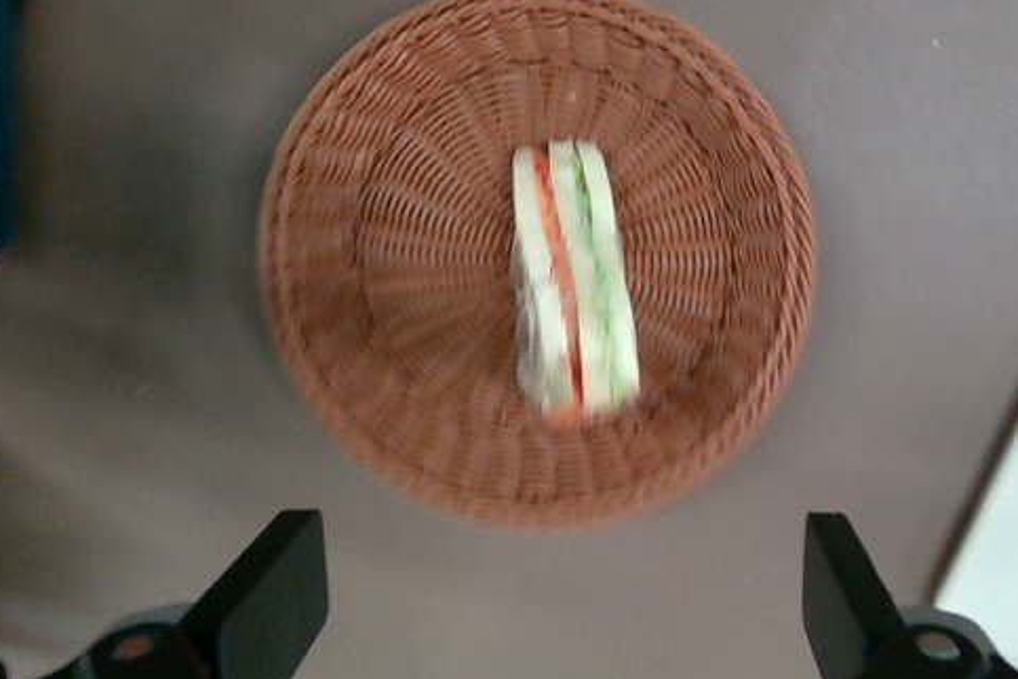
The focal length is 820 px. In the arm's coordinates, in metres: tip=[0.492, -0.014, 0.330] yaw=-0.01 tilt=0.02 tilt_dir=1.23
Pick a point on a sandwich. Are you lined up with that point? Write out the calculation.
Sandwich: pixel (572, 273)
Spot straight below the gripper: (601, 298)
Offset right in the image ~ -0.014 m
Offset up in the image ~ 0.011 m
Image right, in the arm's axes = (cos(yaw), sin(yaw)) = (cos(-0.01), sin(-0.01)) = (1.000, -0.010)
Image up, in the arm's axes = (-sin(yaw), cos(yaw)) = (0.010, 1.000)
Move = offset right * image right + offset up * image up = -0.014 * (1.000, -0.010) + 0.011 * (0.010, 1.000) = (-0.014, 0.011) m
Goal = tip + move = (0.492, -0.014) + (-0.014, 0.011) = (0.478, -0.003) m
Distance to move = sqrt((-0.014)**2 + 0.011**2) = 0.018 m
Lined up (within 0.02 m)? 0.018 < 0.02, so yes
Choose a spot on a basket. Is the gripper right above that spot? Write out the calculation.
Basket: pixel (374, 294)
Spot straight below the gripper: (601, 298)
Offset right in the image ~ -0.134 m
Offset up in the image ~ -0.012 m
Image right, in the arm's axes = (cos(yaw), sin(yaw)) = (cos(-0.01), sin(-0.01)) = (1.000, -0.010)
Image up, in the arm's axes = (-sin(yaw), cos(yaw)) = (0.010, 1.000)
Move = offset right * image right + offset up * image up = -0.134 * (1.000, -0.010) + (-0.012) * (0.010, 1.000) = (-0.134, -0.011) m
Goal = tip + move = (0.492, -0.014) + (-0.134, -0.011) = (0.358, -0.025) m
Distance to move = sqrt((-0.134)**2 + (-0.011)**2) = 0.134 m
Lined up (within 0.02 m)? 0.134 >= 0.02, so no
